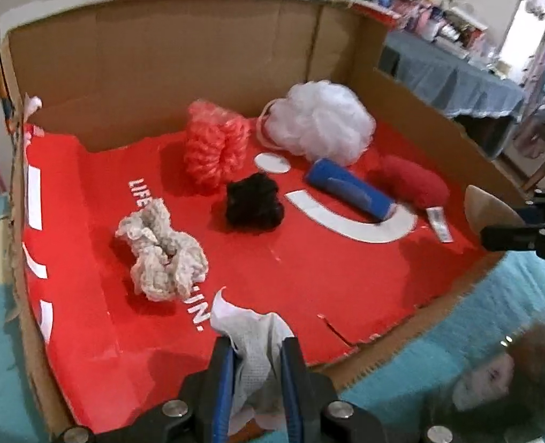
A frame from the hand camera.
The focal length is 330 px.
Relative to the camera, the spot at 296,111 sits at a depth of 11 inches.
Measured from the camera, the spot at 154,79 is 10 inches away.
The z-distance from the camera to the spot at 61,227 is 7 inches.
